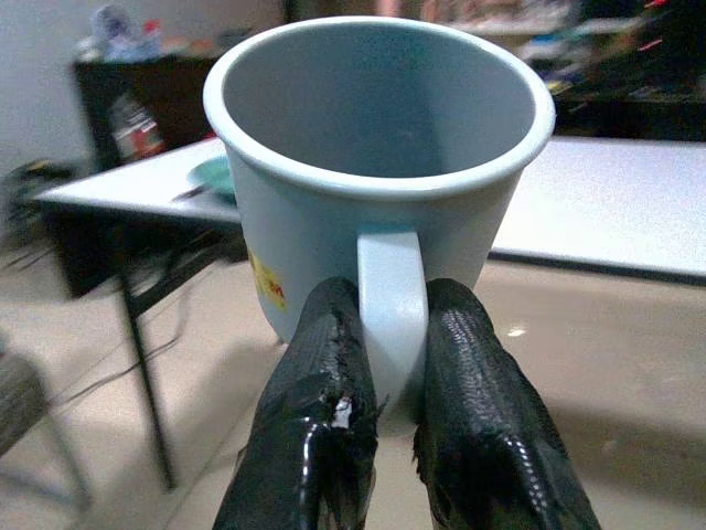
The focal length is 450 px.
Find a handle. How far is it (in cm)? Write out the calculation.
Location: (391, 271)
Edge pixels: (364, 334), (426, 331)
Apparent size = sqrt((426 - 364)^2 + (334 - 331)^2) = 62 px
Real size: about 1.0 cm
Distance = focal length * real size / apparent size = 450 * 1.0 / 62 = 7.3 cm
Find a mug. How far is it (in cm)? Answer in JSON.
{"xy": [381, 137], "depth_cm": 14.9}
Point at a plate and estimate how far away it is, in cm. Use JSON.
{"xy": [212, 173], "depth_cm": 64.5}
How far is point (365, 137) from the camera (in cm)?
15.0
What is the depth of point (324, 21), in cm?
12.1
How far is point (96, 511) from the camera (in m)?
0.854
